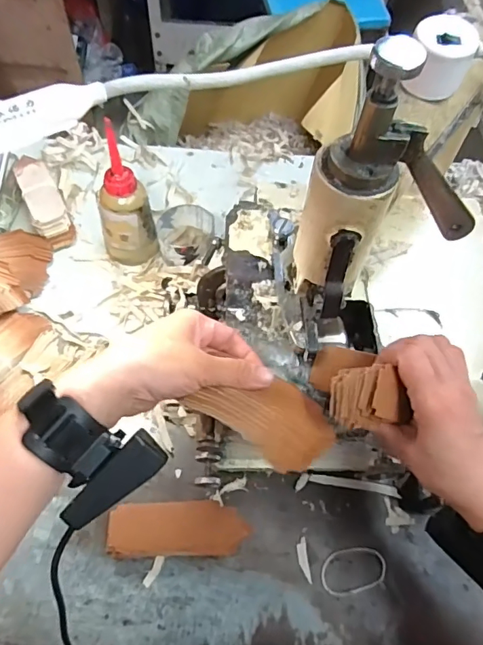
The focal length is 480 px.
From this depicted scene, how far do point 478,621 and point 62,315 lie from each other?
51.5 cm

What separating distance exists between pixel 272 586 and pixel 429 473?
19.9cm

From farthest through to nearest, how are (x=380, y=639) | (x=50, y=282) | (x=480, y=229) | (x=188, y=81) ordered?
(x=50, y=282)
(x=480, y=229)
(x=380, y=639)
(x=188, y=81)

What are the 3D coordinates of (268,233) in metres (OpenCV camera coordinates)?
(0.026, -0.084, 0.449)

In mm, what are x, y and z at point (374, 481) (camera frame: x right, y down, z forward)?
(135, 161, 480)

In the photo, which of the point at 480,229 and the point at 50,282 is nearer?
the point at 480,229

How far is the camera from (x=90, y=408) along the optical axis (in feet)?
0.94

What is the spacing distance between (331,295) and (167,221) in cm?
32.7

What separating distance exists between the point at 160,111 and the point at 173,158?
0.33 m

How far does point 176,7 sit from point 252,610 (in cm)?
201.5

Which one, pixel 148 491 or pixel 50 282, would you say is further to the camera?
pixel 50 282

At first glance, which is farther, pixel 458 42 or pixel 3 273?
pixel 3 273

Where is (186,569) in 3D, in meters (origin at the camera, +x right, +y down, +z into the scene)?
(-0.050, 0.225, 0.435)

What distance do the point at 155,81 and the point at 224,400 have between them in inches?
8.23

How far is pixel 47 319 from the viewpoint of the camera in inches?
20.95

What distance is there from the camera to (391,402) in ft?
1.10

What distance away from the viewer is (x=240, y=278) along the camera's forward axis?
42.5cm

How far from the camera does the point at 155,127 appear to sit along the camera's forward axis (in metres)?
0.96

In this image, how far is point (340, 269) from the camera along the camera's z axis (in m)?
0.30

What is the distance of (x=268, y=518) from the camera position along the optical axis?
46.0cm

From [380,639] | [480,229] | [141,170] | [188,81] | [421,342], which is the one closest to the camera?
[188,81]

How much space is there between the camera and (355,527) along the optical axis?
18.05 inches

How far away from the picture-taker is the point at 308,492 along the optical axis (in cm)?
47.4
